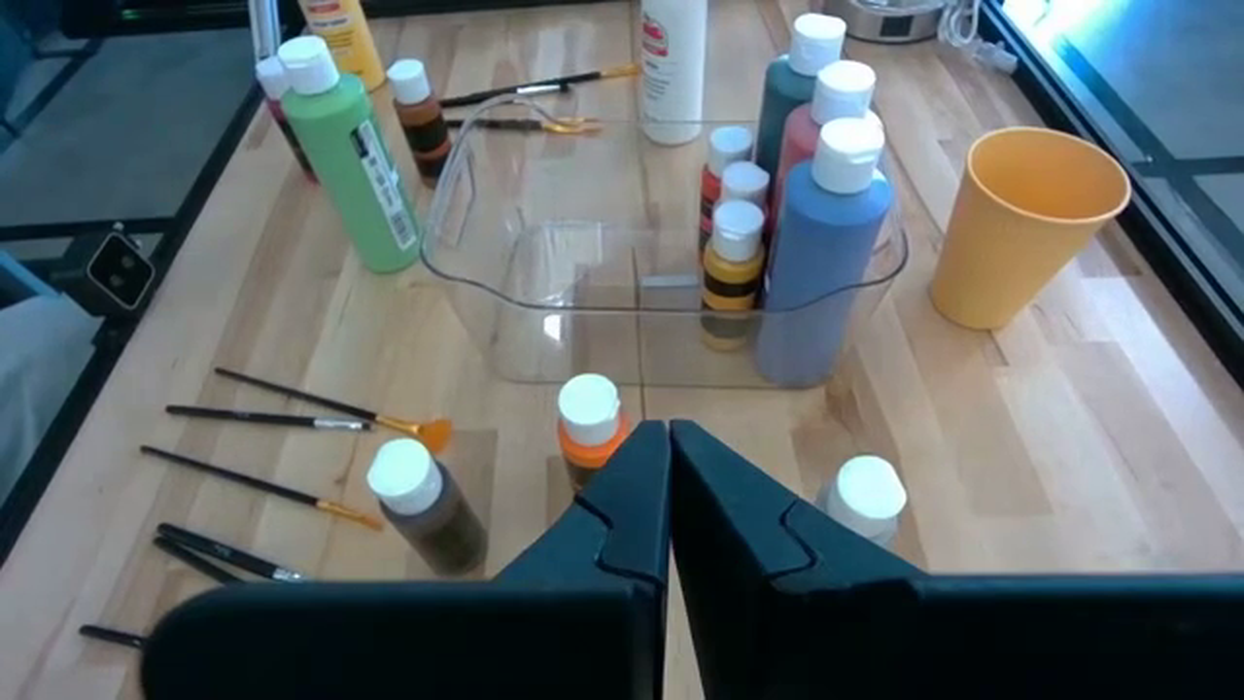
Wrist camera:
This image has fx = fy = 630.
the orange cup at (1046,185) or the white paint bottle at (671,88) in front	the orange cup
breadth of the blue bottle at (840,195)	4 centimetres
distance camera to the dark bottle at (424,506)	27 centimetres
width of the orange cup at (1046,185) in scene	7 centimetres
